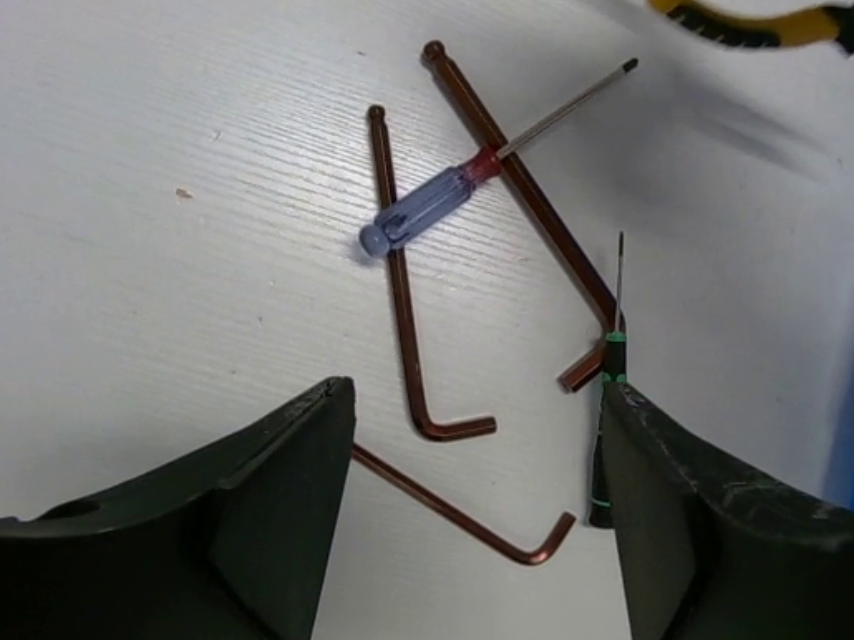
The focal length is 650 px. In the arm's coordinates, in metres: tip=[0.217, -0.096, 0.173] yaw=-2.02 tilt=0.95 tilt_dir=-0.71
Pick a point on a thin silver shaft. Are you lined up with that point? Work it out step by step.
Thin silver shaft: pixel (627, 67)
Where the gripper would land if it went straight down: (370, 362)
Offset right in the picture ~ 0.128 m
Offset up in the picture ~ 0.152 m
Picture right, in the arm's axes = (cos(yaw), sin(yaw)) = (cos(-2.02), sin(-2.02)) = (-0.434, -0.901)
Picture up, in the arm's axes = (-sin(yaw), cos(yaw)) = (0.901, -0.434)
Move = offset right * picture right + offset up * picture up = 0.128 * (-0.434, -0.901) + 0.152 * (0.901, -0.434) = (0.081, -0.181) m
Target = tip + move = (0.217, -0.096) + (0.081, -0.181) = (0.298, -0.277) m
Length of the move = sqrt(0.081**2 + (-0.181)**2) = 0.198 m
Lined up (within 0.02 m)? 0.198 >= 0.02, so no
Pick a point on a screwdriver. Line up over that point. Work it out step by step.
Screwdriver: pixel (413, 214)
Where the gripper would land if it went straight down: (370, 362)
Offset right in the picture ~ 0.018 m
Offset up in the picture ~ 0.069 m
Picture right, in the arm's axes = (cos(yaw), sin(yaw)) = (cos(-2.02), sin(-2.02)) = (-0.434, -0.901)
Picture up, in the arm's axes = (-sin(yaw), cos(yaw)) = (0.901, -0.434)
Move = offset right * picture right + offset up * picture up = 0.018 * (-0.434, -0.901) + 0.069 * (0.901, -0.434) = (0.054, -0.046) m
Target = tip + move = (0.217, -0.096) + (0.054, -0.046) = (0.271, -0.142) m
Length of the move = sqrt(0.054**2 + (-0.046)**2) = 0.071 m
Lined up before moving (within 0.02 m)? 0.071 >= 0.02, so no
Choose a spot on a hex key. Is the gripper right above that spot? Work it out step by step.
Hex key: pixel (441, 431)
Where the gripper would land if it went straight down: (370, 362)
Offset right in the picture ~ 0.034 m
Offset up in the picture ~ -0.033 m
Picture right, in the arm's axes = (cos(yaw), sin(yaw)) = (cos(-2.02), sin(-2.02)) = (-0.434, -0.901)
Picture up, in the arm's axes = (-sin(yaw), cos(yaw)) = (0.901, -0.434)
Move = offset right * picture right + offset up * picture up = 0.034 * (-0.434, -0.901) + (-0.033) * (0.901, -0.434) = (-0.044, -0.016) m
Target = tip + move = (0.217, -0.096) + (-0.044, -0.016) = (0.173, -0.112) m
Length of the move = sqrt((-0.044)**2 + (-0.016)**2) = 0.047 m
Lined up (within 0.02 m)? 0.047 >= 0.02, so no
